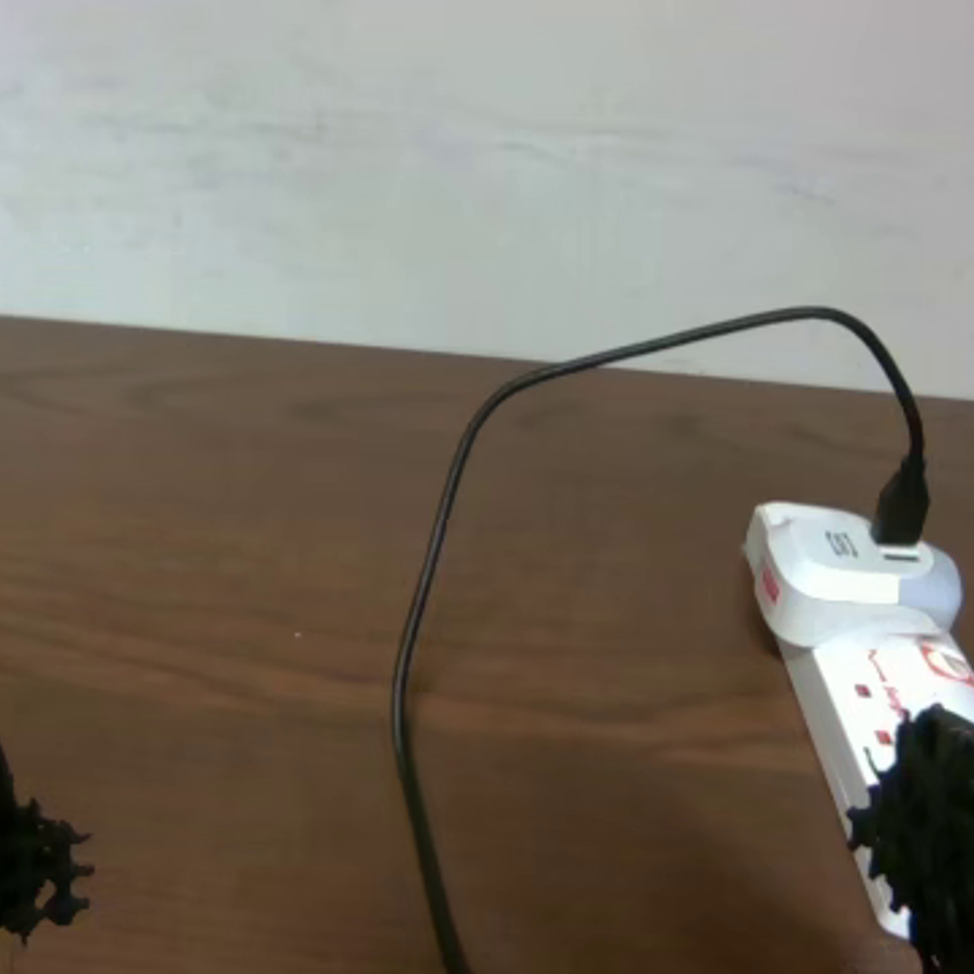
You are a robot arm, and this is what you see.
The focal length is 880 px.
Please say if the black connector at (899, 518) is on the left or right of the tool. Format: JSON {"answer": "right"}
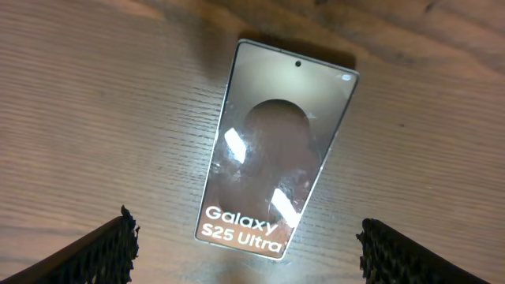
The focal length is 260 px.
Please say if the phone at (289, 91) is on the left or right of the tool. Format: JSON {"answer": "right"}
